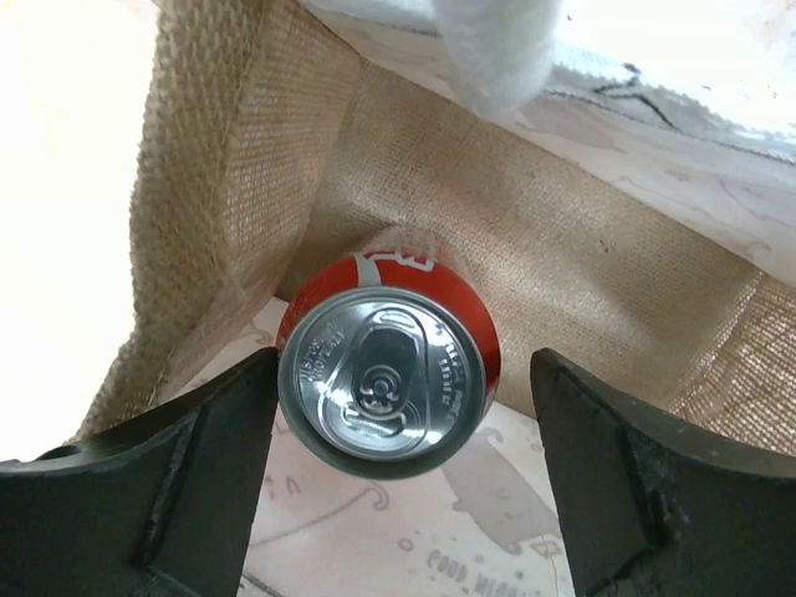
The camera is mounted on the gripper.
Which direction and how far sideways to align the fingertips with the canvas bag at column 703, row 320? right by 13.8 cm
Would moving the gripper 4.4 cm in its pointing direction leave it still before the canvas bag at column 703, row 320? yes
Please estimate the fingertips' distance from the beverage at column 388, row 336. 2.6 cm
